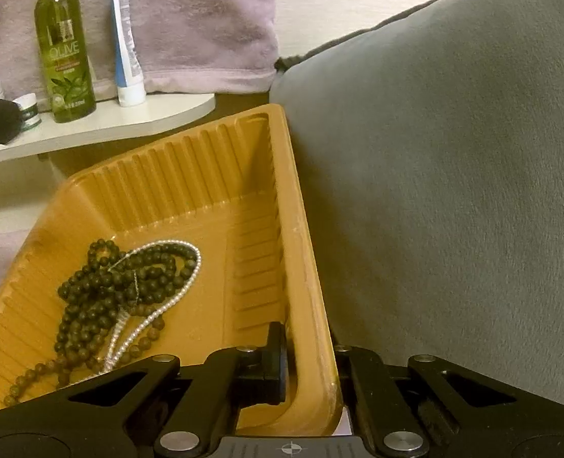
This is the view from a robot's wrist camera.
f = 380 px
[request] Looking at this photo, what's the depth of the shelf at pixel (113, 127)?
[reply] Roughly 0.294 m from the viewpoint.
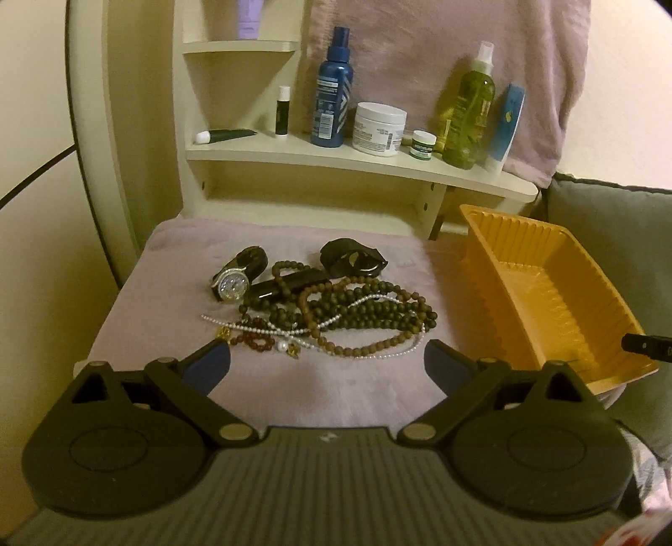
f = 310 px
[request] Looking at this photo, what's the depth of the cream shelf at pixel (361, 162)?
[reply] Roughly 0.335 m from the viewpoint.
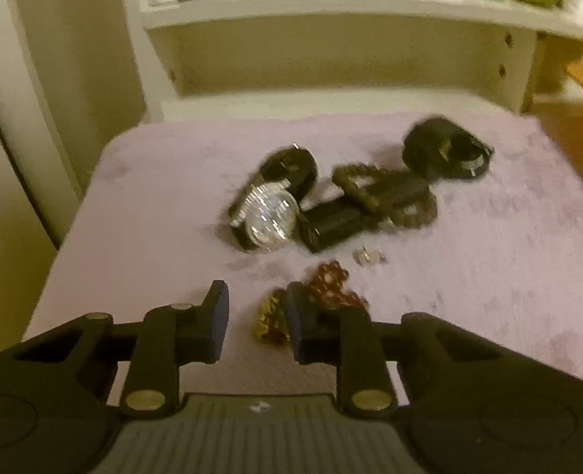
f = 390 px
[request] Looking at this photo, what's the depth of the lilac cloth at pixel (528, 262)?
[reply] Roughly 0.177 m from the viewpoint.
